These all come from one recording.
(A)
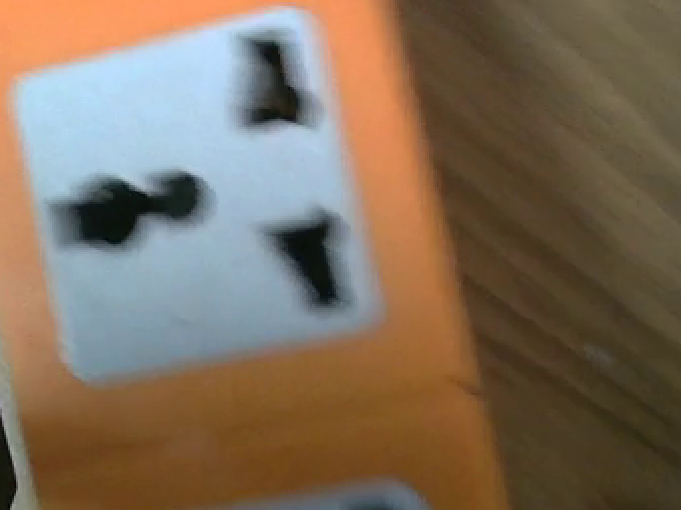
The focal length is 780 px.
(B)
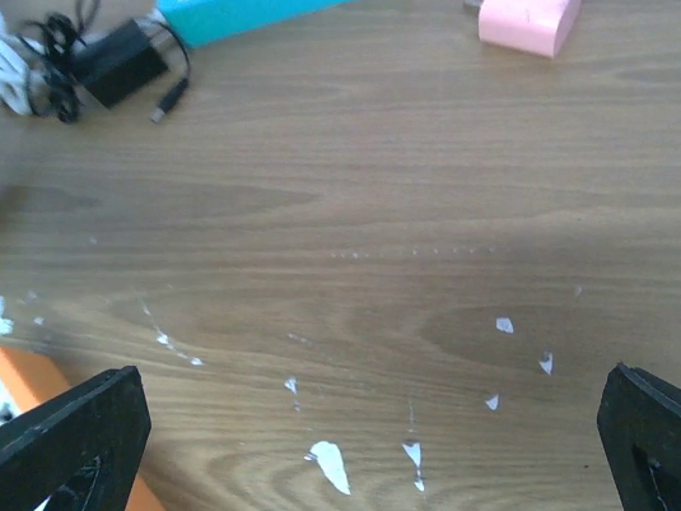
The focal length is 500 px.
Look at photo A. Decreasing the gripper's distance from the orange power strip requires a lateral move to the left.
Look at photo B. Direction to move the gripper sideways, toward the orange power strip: left.
